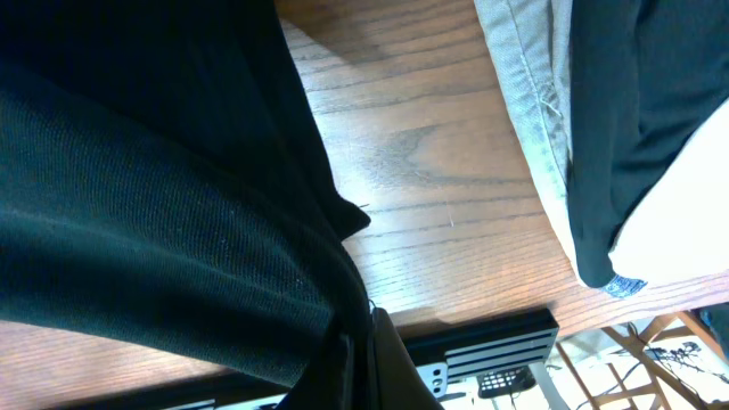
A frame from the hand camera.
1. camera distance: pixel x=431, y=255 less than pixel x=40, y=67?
no
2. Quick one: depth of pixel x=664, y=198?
8.0 inches
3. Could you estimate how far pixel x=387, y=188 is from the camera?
8.6 inches
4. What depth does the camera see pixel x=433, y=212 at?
9.3 inches
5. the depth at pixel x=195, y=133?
5.9 inches
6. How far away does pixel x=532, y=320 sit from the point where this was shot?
12.8 inches
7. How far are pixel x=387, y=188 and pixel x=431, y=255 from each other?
2.8 inches
